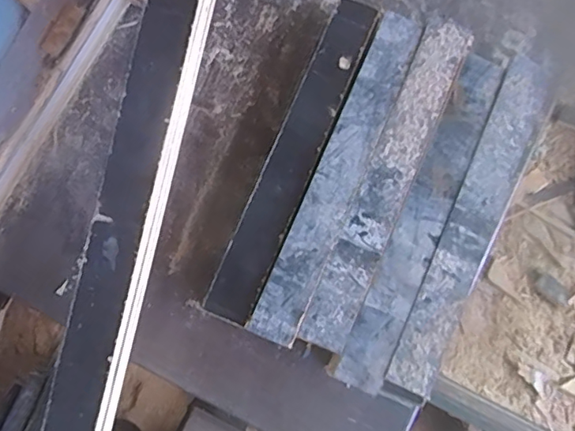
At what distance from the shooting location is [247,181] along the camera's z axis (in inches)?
24.26

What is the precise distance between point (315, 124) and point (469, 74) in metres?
0.181

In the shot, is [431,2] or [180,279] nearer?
[180,279]

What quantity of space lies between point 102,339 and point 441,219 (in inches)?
13.84

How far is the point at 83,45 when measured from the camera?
1.951 ft

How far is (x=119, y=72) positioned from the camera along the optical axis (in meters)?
0.632

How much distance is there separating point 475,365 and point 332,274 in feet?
0.772

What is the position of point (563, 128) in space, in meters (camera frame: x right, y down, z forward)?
(0.367, -0.116, 0.722)

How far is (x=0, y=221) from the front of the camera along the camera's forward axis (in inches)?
23.24

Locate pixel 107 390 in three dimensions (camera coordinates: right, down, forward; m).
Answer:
(-0.160, 0.155, 0.468)

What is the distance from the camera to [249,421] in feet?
1.862

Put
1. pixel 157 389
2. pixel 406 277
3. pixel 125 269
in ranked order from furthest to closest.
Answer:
pixel 157 389
pixel 406 277
pixel 125 269

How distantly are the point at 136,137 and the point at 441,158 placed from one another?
1.036 ft

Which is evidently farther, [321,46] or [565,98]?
[565,98]

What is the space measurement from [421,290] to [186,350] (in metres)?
0.258

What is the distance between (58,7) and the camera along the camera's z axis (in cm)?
57.6

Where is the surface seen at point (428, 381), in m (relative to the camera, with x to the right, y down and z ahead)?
(0.138, 0.163, 0.530)

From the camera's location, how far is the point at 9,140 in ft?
1.811

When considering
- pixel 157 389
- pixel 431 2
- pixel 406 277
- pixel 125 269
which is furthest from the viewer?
pixel 157 389

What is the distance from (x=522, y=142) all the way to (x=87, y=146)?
0.488 metres

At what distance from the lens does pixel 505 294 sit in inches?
26.48

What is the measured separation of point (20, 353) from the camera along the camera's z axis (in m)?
1.285
